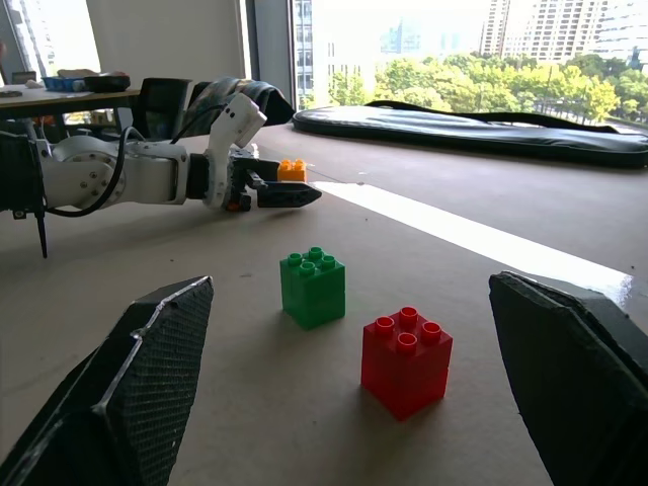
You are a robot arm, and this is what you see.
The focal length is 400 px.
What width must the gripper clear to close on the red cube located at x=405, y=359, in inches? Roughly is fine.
2 inches wide.
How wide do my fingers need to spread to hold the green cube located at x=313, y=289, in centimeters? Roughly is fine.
I'd say 4 centimeters.
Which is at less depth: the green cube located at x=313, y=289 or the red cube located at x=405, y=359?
Should be the red cube.
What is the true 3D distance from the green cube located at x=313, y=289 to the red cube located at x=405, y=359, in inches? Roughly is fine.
3 inches or so.
